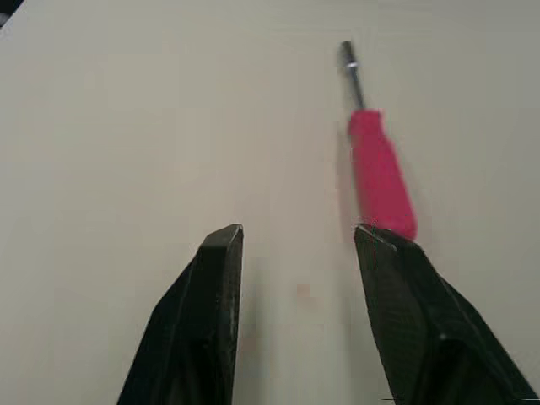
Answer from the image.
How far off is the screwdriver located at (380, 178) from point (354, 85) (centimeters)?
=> 11 centimeters
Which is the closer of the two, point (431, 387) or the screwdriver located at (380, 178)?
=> Point (431, 387)
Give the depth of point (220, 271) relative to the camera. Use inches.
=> 3 inches
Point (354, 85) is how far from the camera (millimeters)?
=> 233 millimeters
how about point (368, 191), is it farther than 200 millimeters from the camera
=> No
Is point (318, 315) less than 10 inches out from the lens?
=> Yes
